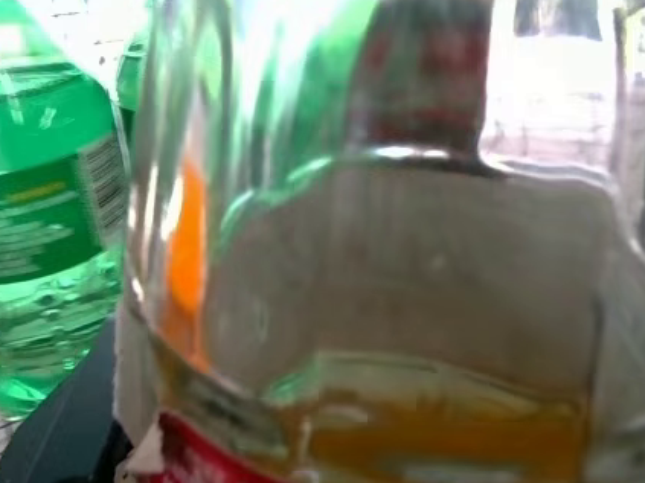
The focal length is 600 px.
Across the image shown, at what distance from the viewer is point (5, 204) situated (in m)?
0.148

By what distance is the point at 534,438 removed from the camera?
49 mm

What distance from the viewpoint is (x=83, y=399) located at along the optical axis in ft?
0.234

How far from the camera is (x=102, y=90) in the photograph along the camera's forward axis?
17.2 centimetres

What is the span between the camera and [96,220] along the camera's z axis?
0.539 feet

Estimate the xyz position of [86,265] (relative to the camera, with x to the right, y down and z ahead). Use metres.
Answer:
(-0.065, 0.007, 0.167)

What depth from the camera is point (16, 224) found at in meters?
0.151

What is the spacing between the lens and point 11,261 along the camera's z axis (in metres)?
0.154

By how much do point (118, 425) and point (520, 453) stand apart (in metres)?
0.043

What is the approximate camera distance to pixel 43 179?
150 mm

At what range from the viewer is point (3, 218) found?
14.9 cm

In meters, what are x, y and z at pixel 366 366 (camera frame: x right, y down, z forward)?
(0.004, 0.011, 0.053)

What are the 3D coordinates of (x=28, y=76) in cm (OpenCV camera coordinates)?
(-7.5, -4.2, 15.3)
